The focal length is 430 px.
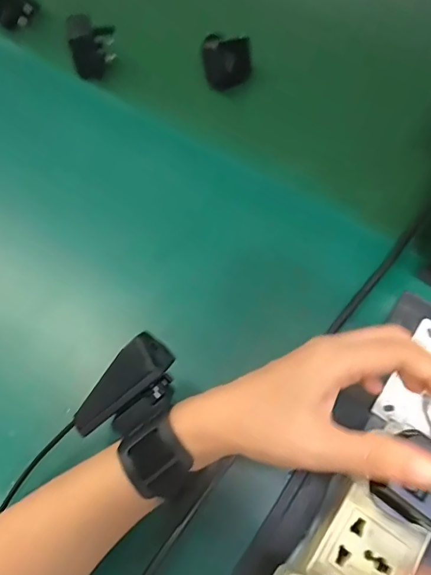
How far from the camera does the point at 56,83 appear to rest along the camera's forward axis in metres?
0.654

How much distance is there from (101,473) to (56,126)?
0.631m

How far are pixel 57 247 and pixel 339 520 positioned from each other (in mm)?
848

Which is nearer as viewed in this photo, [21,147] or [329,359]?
[329,359]

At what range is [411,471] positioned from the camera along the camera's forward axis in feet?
0.630

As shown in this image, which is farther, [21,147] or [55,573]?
[21,147]

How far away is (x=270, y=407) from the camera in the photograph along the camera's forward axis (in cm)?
21.9

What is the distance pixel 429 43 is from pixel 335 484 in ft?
1.701

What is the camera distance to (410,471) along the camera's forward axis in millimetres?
192

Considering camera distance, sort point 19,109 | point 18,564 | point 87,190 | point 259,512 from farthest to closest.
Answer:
point 87,190
point 19,109
point 259,512
point 18,564

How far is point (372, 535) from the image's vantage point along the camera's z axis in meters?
0.259

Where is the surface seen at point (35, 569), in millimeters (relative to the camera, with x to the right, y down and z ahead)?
(-103, 161, 245)

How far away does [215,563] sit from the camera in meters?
0.283

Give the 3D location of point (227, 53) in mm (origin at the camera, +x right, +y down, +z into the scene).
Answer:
(12, -231, 424)

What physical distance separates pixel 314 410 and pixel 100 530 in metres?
0.151

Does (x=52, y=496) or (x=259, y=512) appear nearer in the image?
(x=52, y=496)

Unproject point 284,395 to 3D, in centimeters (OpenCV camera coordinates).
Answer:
(3.5, 5.5, 21.9)

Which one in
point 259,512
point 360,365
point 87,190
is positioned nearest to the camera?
point 360,365

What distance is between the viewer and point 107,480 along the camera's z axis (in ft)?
0.827

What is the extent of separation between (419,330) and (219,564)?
223 mm

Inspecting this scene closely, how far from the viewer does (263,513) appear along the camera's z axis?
29.3 centimetres

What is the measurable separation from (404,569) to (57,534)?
20.2cm

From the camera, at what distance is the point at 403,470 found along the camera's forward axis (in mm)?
193
